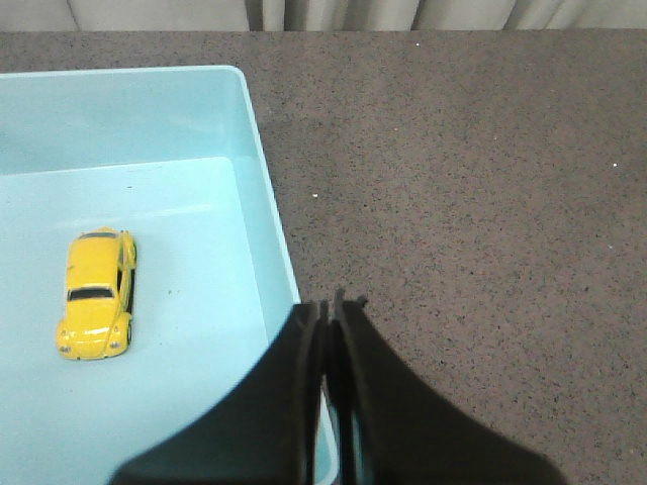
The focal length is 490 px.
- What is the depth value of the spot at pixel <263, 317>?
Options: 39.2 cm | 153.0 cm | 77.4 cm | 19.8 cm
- 39.2 cm
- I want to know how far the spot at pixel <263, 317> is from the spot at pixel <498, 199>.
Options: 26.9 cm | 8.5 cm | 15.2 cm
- 26.9 cm
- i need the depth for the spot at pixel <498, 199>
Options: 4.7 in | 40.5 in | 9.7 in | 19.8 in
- 19.8 in
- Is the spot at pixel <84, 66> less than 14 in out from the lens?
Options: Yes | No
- No
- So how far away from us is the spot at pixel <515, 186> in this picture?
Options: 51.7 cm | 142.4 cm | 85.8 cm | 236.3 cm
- 51.7 cm
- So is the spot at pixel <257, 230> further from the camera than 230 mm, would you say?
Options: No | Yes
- Yes
